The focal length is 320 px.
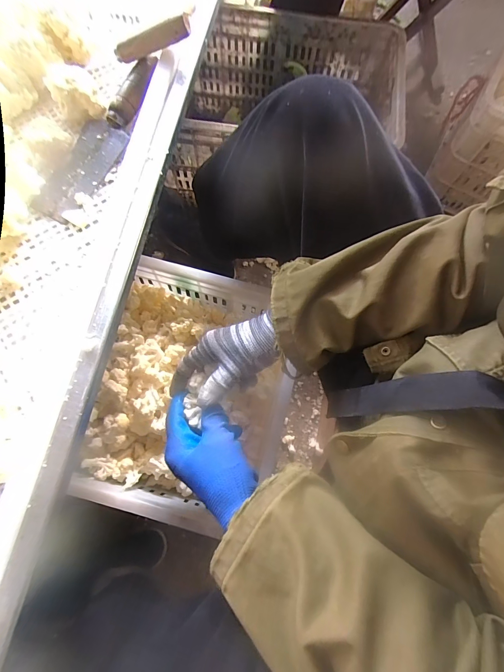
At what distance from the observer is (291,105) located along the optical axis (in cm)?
33.4

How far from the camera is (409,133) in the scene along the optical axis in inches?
40.35

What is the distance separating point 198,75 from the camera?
0.85 meters

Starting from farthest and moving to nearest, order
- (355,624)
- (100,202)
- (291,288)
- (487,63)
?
(487,63)
(100,202)
(291,288)
(355,624)

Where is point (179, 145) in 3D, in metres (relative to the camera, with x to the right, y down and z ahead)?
(-0.153, -0.402, 0.672)

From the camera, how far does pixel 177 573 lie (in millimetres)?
607

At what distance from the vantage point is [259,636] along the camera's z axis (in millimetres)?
246

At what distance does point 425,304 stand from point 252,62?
0.84 meters

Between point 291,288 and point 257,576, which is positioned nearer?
point 257,576

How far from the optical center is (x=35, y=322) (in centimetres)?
33.8

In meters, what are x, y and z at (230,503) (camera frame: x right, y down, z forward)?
(-0.020, 0.154, 0.293)

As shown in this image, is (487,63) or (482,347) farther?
(487,63)

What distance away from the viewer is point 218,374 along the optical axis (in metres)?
0.35

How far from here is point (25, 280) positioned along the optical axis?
13.73 inches

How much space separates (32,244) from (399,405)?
420mm

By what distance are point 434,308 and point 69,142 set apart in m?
0.45

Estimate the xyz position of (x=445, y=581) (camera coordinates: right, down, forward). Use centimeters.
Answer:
(15.2, 19.3, 25.1)

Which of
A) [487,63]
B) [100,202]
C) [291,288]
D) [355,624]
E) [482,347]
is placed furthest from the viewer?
[487,63]

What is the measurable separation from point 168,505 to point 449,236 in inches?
17.88

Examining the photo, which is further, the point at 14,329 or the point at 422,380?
the point at 14,329

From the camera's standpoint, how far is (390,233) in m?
0.34

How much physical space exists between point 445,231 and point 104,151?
0.39 metres

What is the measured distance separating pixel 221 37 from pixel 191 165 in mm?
333
